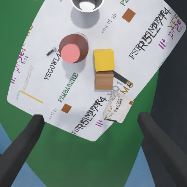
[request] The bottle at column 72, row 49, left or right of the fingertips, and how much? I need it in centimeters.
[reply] left 2.7 centimeters
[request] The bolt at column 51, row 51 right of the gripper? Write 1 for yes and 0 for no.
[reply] 0
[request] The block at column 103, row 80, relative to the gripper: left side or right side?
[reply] right
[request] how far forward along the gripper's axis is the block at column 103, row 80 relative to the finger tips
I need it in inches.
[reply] around 8.9 inches
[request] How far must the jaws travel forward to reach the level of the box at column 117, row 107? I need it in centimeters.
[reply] around 23.7 centimeters
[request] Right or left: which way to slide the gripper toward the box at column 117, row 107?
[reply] right
